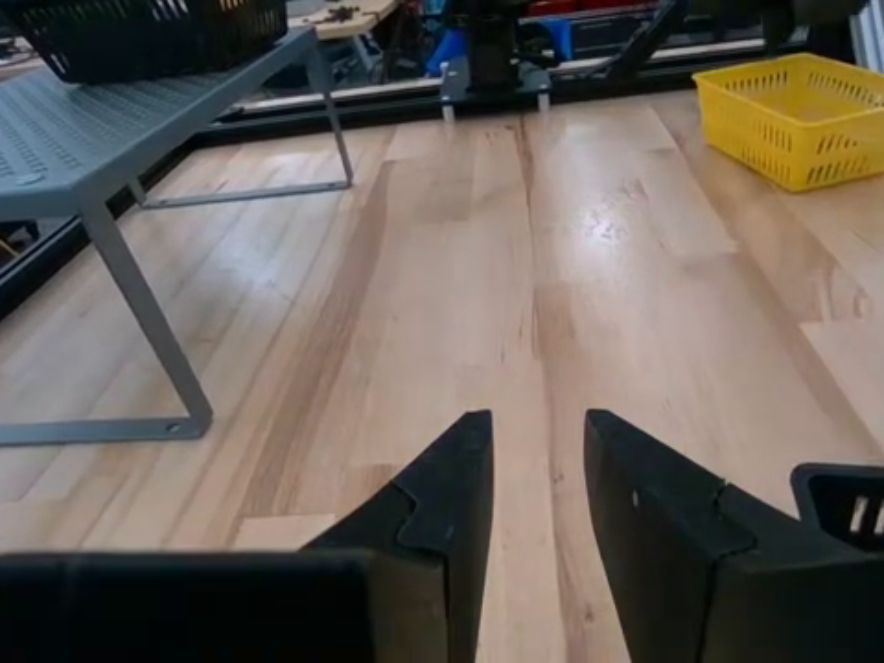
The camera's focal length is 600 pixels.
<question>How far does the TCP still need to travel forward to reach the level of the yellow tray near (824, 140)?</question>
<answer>Approximately 333 millimetres</answer>
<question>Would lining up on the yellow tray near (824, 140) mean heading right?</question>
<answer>Yes</answer>
